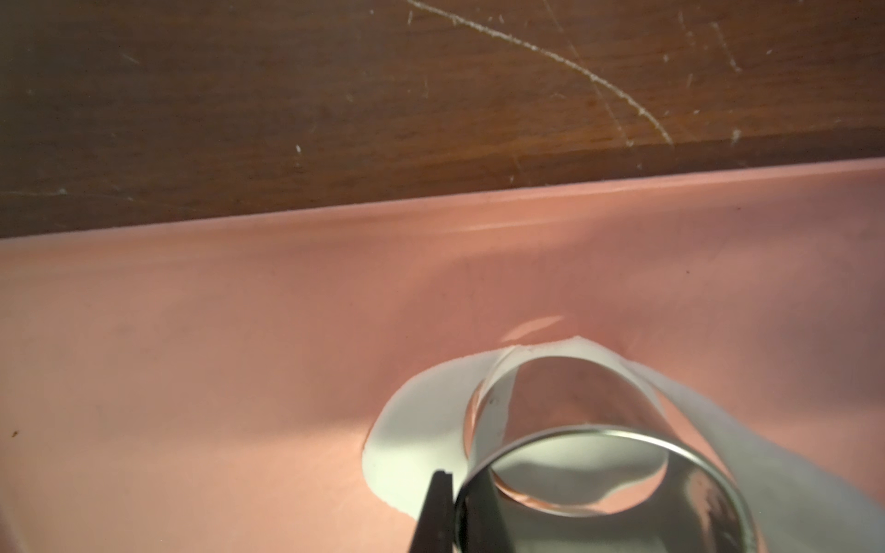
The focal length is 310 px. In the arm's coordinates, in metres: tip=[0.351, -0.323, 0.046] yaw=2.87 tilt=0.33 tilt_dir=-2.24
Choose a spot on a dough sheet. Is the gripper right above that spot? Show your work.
Dough sheet: at (422, 431)
Spot straight below the gripper: (435, 432)
Error right in the picture ≈ -0.005 m
Error up in the picture ≈ 0.001 m
Picture right, in the arm's axes = (cos(yaw), sin(yaw)) = (cos(2.87), sin(2.87)) = (-0.963, 0.268)
Picture up, in the arm's axes = (-sin(yaw), cos(yaw)) = (-0.268, -0.963)
Move = error right × picture right + error up × picture up = -0.005 × (-0.963, 0.268) + 0.001 × (-0.268, -0.963) = (0.005, -0.002) m
Goal = tip + move = (0.351, -0.323) + (0.005, -0.002) = (0.356, -0.325) m
Distance to move = √(0.005² + (-0.002)²) = 0.005 m
Lined up (within 0.02 m)? 0.005 < 0.02, so yes
